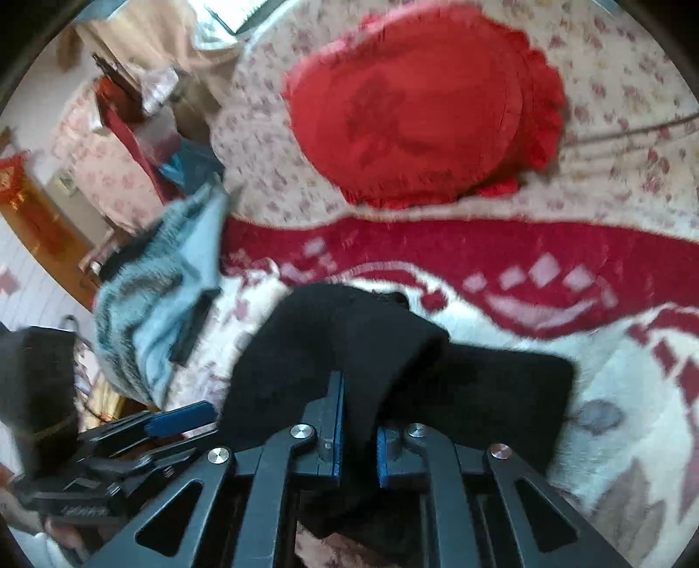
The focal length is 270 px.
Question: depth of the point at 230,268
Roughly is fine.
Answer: roughly 20in

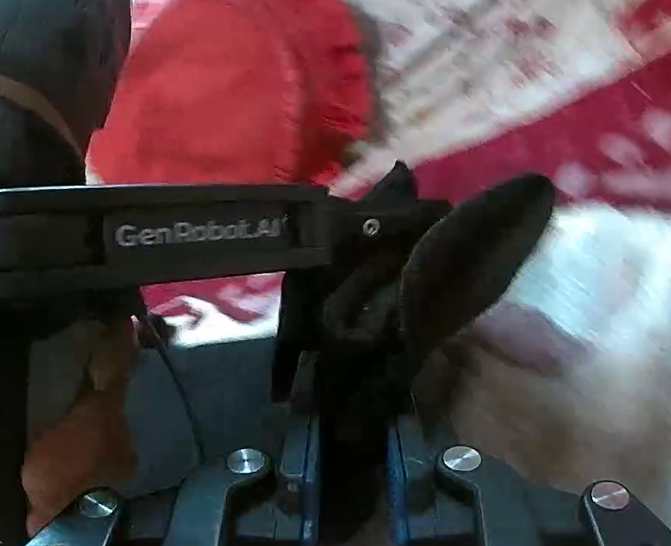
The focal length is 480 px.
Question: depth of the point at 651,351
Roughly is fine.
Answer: roughly 6in

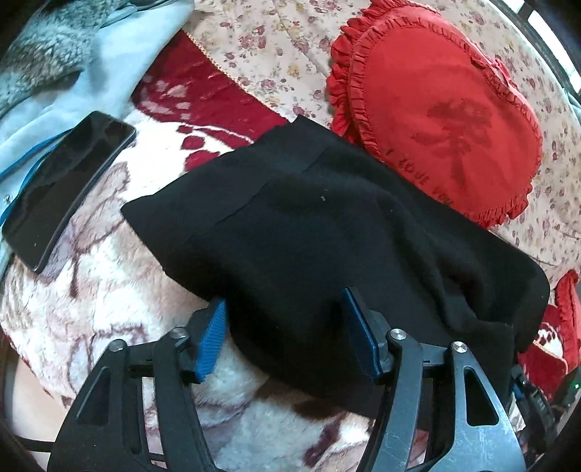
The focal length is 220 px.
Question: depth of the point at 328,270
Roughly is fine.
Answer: roughly 5in

